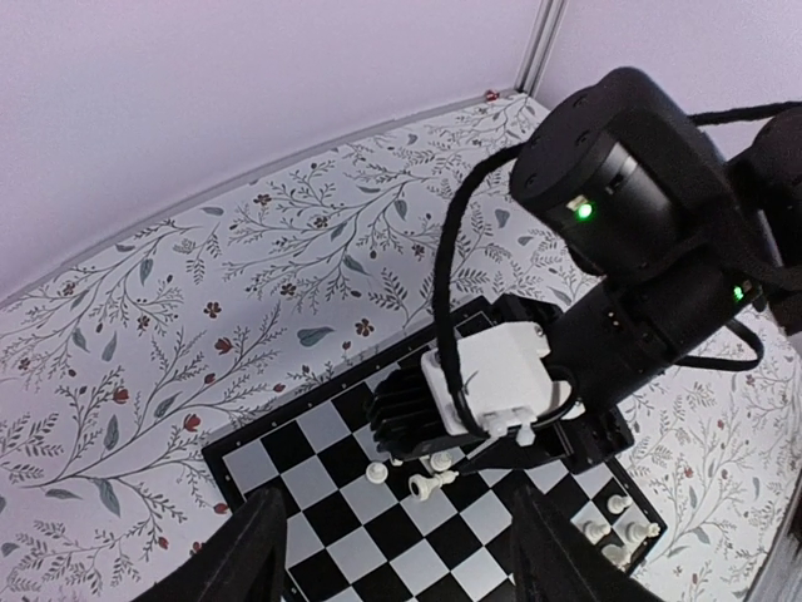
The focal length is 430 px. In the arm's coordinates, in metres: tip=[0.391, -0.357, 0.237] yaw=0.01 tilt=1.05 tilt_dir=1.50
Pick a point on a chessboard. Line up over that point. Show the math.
Chessboard: at (366, 542)
Spot straight below the gripper: (357, 538)
Error right in the image ≈ 0.006 m
Error up in the image ≈ -0.002 m
Image right, in the arm's axes = (cos(yaw), sin(yaw)) = (cos(0.01), sin(0.01)) = (1.000, 0.010)
Image up, in the arm's axes = (-sin(yaw), cos(yaw)) = (-0.010, 1.000)
Move = error right · image right + error up · image up = 0.006 · (1.000, 0.010) + (-0.002) · (-0.010, 1.000) = (0.006, -0.002) m
Goal = tip + move = (0.391, -0.357) + (0.006, -0.002) = (0.397, -0.359) m
Distance to move = √(0.006² + (-0.002)²) = 0.006 m
Lined up already (within 0.02 m)? 0.006 < 0.02, so yes
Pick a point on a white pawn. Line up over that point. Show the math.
White pawn: at (619, 502)
Spot straight below the gripper: (357, 538)
Error right in the image ≈ 0.212 m
Error up in the image ≈ 0.015 m
Image right, in the arm's axes = (cos(yaw), sin(yaw)) = (cos(0.01), sin(0.01)) = (1.000, 0.010)
Image up, in the arm's axes = (-sin(yaw), cos(yaw)) = (-0.010, 1.000)
Move = error right · image right + error up · image up = 0.212 · (1.000, 0.010) + 0.015 · (-0.010, 1.000) = (0.212, 0.017) m
Goal = tip + move = (0.391, -0.357) + (0.212, 0.017) = (0.603, -0.340) m
Distance to move = √(0.212² + 0.017²) = 0.213 m
Lined up already (within 0.02 m)? 0.213 ≥ 0.02, so no
